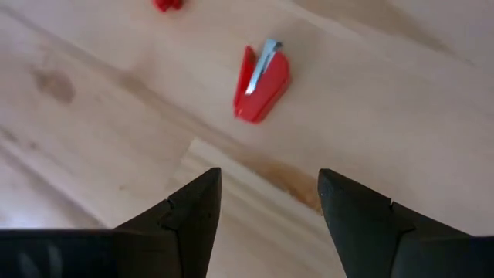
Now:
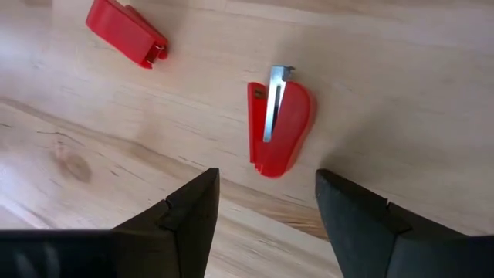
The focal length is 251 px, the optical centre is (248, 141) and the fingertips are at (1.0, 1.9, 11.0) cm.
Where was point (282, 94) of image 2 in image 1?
[270, 61]
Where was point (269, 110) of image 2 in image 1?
[257, 71]
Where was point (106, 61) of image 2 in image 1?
out of view
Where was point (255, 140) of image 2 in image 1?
[240, 91]
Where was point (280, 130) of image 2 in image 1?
[260, 88]
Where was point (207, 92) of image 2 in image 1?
[208, 45]
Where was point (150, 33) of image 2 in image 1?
out of view
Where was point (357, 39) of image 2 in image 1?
[330, 38]
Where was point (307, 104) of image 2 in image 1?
[286, 73]
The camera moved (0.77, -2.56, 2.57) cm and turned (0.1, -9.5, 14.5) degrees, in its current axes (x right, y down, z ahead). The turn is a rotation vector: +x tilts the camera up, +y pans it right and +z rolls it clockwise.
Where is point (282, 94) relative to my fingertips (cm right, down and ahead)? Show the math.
In image 1: (270, 61)
Lens distortion: small
Without the rotation = (270, 61) rotated by (-0.1, 9.5, -14.5) degrees = (291, 51)
Shift in y = 51 - 94 = -43 px
Pixels from centre = 51 - 141 = -90 px
Depth = (focal length × move down - pixels from centre × move ahead) / shift = (251 × (-2.56) - (-90) × 2.57) / (-43) = (-642.56 - (-231.3)) / (-43) = -411.26 / (-43) = 9.6 cm
Right of the camera = (x - centre x) × depth / focal length = (282 - 248) × 9.6 / 251 = 1.3 cm
Down from the camera = (y - centre y) × depth / focal length = (94 - 141) × 9.6 / 251 = -1.8 cm
Offset = (right, down, depth) - fingertips = (1.3, -1.8, 9.6) - (1.0, 1.9, 11.0) = (0.3, -3.7, -1.4) cm
Would closing now pinch that exact spot? no
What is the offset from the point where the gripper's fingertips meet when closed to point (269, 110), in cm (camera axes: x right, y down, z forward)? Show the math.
In image 1: (257, 71)
Lens distortion: small
Without the rotation = (257, 71) rotated by (-0.1, 9.5, -14.5) degrees = (281, 65)
Shift in y = 65 - 110 = -45 px
Pixels from centre = 65 - 141 = -76 px
Depth = (focal length × move down - pixels from centre × move ahead) / shift = (251 × (-2.56) - (-76) × 2.57) / (-45) = (-642.56 - (-195.32)) / (-45) = -447.24 / (-45) = 9.9 cm
Right of the camera = (x - centre x) × depth / focal length = (269 - 248) × 9.9 / 251 = 0.8 cm
Down from the camera = (y - centre y) × depth / focal length = (110 - 141) × 9.9 / 251 = -1.2 cm
Offset = (right, down, depth) - fingertips = (0.8, -1.2, 9.9) - (1.0, 1.9, 11.0) = (-0.2, -3.1, -1.1) cm
Would closing now pinch that exact spot? no
